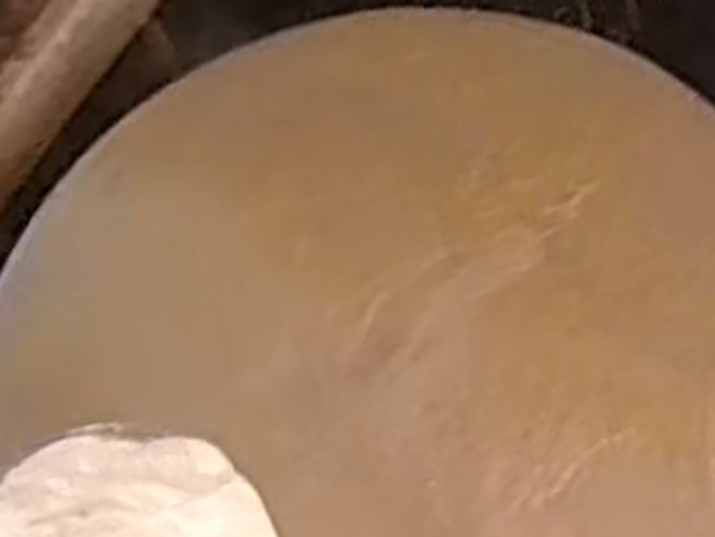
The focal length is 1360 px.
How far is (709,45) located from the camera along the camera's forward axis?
1.137m

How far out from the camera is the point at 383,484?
58.6 centimetres

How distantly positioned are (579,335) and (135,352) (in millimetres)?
202

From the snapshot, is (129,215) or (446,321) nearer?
(446,321)

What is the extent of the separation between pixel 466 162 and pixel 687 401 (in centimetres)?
15.8

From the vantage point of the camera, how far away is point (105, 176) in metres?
0.698

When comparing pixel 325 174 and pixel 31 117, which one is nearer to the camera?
pixel 325 174

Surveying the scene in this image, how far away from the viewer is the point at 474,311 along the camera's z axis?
2.026 feet

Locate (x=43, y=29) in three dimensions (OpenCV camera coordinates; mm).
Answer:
(-162, -125, 750)

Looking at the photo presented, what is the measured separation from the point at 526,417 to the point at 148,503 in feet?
0.684

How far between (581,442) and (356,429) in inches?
3.87

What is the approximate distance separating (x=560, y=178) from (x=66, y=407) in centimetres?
24.7

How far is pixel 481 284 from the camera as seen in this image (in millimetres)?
622

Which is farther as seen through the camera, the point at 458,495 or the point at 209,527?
the point at 458,495

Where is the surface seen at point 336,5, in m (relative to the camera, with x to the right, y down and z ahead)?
(-0.016, -0.214, 1.129)

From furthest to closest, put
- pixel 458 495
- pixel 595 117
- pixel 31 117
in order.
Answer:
pixel 31 117, pixel 595 117, pixel 458 495

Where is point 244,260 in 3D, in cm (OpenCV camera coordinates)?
(-5.2, -0.4, 65.3)

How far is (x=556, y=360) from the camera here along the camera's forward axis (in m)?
0.602

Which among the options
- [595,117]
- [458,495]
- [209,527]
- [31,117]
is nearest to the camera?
[209,527]

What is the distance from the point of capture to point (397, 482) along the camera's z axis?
0.586 meters

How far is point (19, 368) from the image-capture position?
0.651 metres

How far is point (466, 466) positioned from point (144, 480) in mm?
183

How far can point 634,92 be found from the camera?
66.2cm
